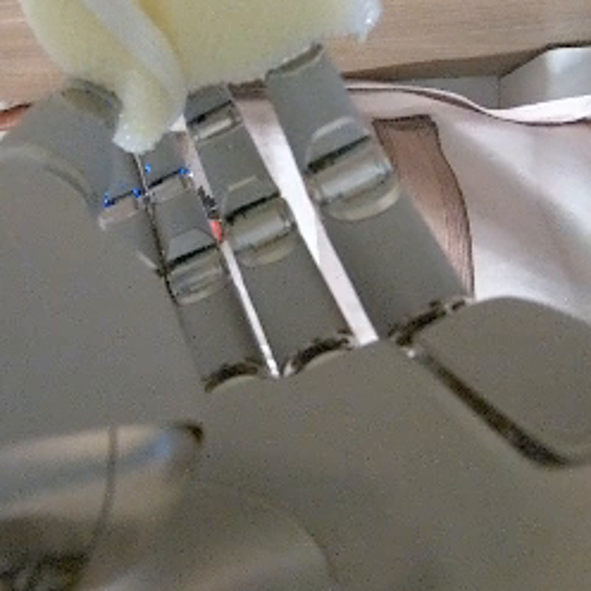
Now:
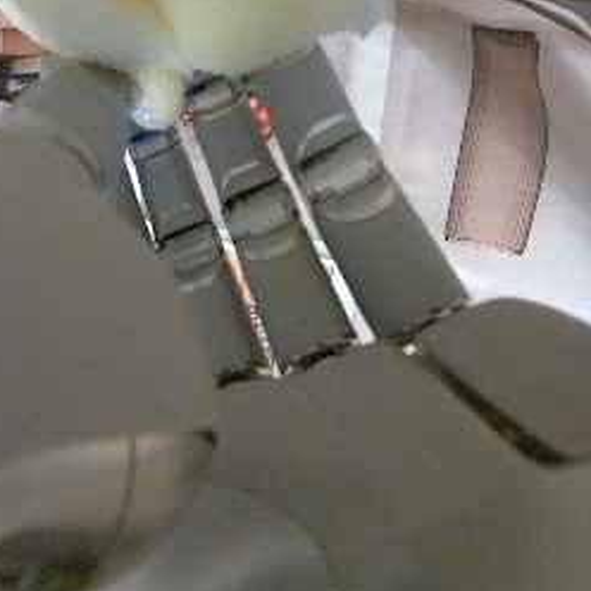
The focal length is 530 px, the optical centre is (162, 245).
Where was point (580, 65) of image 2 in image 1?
[476, 134]
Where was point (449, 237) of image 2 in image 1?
hidden
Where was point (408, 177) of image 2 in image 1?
hidden
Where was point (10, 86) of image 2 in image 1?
out of view
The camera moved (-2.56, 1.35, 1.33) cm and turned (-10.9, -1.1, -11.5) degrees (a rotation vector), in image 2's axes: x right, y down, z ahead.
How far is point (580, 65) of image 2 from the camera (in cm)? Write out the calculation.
Match in image 1: (476, 134)
Lens distortion: small, but non-square pixels can throw off triangulation
Depth by eye ≈ 36.8 cm
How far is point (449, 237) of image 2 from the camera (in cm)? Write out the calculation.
Match in image 1: hidden, so can't triangulate
Depth by eye ≈ 36.8 cm
